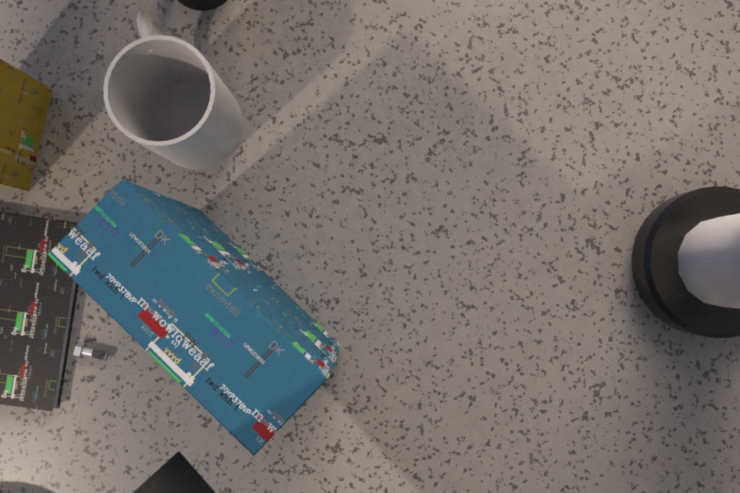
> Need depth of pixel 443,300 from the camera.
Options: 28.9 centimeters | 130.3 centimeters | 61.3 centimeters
61.3 centimeters
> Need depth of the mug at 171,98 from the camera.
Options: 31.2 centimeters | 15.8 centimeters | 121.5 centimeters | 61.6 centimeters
61.6 centimeters
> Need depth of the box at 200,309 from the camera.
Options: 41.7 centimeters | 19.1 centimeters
41.7 centimeters
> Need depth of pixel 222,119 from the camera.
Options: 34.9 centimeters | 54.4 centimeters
54.4 centimeters
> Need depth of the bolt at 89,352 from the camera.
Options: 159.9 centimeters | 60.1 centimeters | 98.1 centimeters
60.1 centimeters
